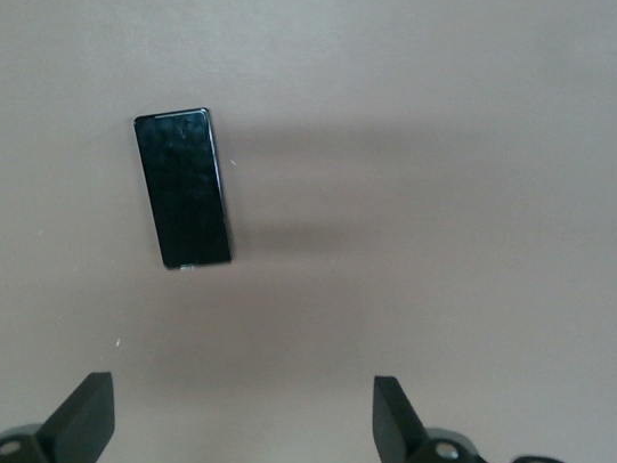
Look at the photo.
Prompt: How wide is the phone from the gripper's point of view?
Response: 2.8 in

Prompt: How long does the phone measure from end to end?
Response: 6.2 in

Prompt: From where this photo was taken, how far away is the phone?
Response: 16.7 in

